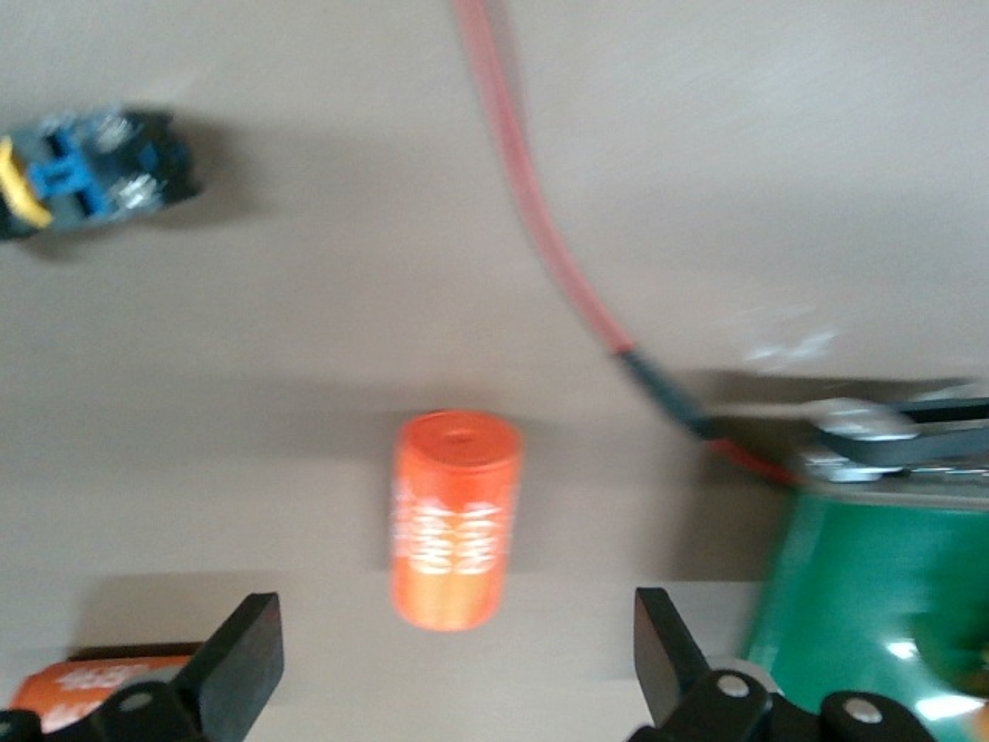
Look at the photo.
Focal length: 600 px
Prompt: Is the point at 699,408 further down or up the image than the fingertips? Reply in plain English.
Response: The point at 699,408 is further up in the image.

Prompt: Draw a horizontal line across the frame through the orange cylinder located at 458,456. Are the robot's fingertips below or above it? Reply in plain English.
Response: The robot's fingertips appear below the orange cylinder located at 458,456 in the frame.

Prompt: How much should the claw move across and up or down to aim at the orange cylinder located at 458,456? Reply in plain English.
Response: The alignment correction needed for the orange cylinder located at 458,456 in the tool frame is 0 inches left and 1 inch up.

